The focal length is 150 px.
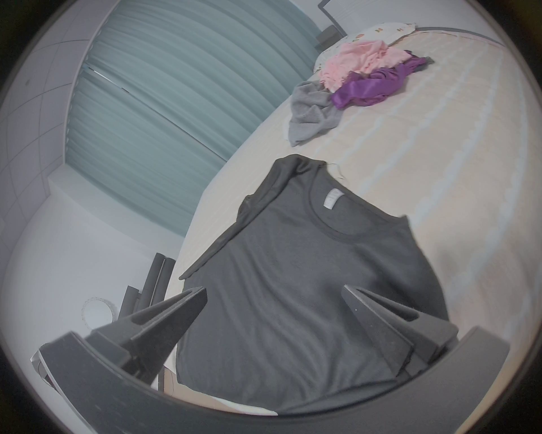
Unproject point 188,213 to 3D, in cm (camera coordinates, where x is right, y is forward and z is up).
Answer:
(-128.8, 210.7, 4.9)

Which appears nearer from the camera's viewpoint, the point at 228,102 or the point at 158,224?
the point at 228,102

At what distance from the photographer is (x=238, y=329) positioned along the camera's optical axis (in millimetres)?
198

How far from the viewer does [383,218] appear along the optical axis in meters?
0.133

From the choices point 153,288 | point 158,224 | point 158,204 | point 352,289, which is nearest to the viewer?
point 352,289

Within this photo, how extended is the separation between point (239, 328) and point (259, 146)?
28.17 inches

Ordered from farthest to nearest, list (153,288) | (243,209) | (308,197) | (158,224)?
1. (158,224)
2. (153,288)
3. (243,209)
4. (308,197)

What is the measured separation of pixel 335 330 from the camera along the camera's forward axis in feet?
0.374

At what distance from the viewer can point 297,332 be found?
0.456 ft

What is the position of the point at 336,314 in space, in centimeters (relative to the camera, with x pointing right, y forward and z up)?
(6.6, 12.3, -9.8)

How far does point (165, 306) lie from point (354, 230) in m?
0.181

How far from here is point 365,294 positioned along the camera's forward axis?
2.85 inches

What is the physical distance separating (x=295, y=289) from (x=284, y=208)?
0.480 feet

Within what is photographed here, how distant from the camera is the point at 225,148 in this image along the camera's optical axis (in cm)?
148.0

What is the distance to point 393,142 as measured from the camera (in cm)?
16.1

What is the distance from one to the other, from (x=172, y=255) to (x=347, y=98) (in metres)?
2.917

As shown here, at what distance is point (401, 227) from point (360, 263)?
0.057 m

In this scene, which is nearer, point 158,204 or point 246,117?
point 246,117

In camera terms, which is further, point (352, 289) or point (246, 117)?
point (246, 117)

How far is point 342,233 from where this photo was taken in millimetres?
164

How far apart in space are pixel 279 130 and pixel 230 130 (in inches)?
41.44

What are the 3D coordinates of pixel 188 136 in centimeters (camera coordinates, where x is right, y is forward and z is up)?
(-90.3, 133.5, 86.8)

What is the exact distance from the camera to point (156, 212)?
2.013 metres
